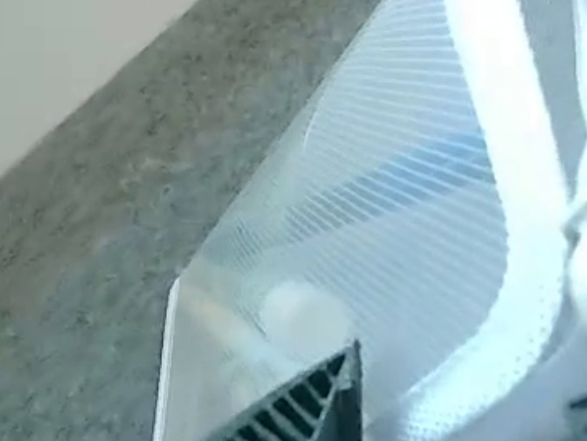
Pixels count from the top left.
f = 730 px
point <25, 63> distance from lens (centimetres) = 45.2
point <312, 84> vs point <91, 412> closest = point <91, 412>
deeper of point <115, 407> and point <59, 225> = point <59, 225>
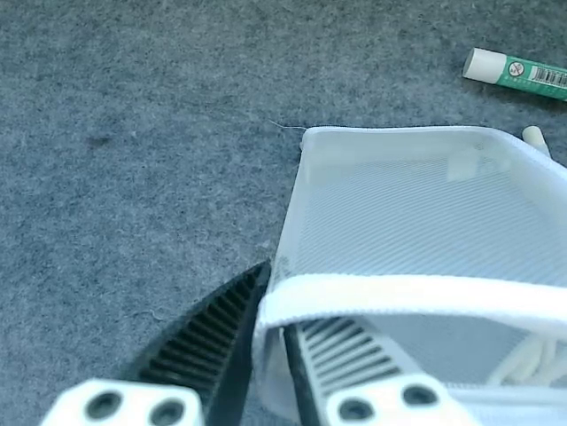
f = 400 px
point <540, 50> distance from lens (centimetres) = 29.1
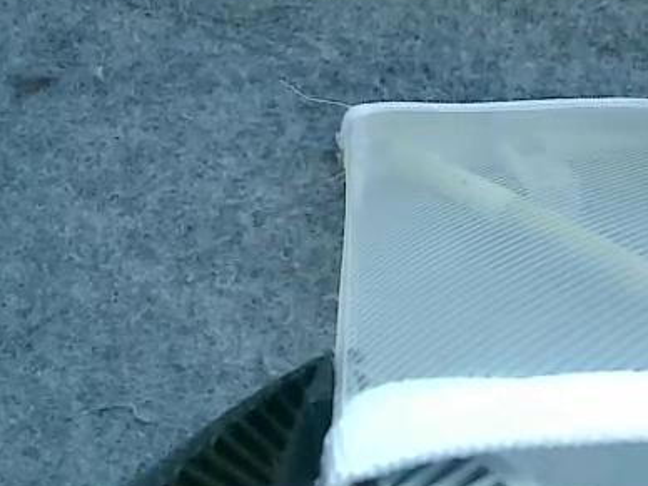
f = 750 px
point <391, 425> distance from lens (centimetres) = 10.5
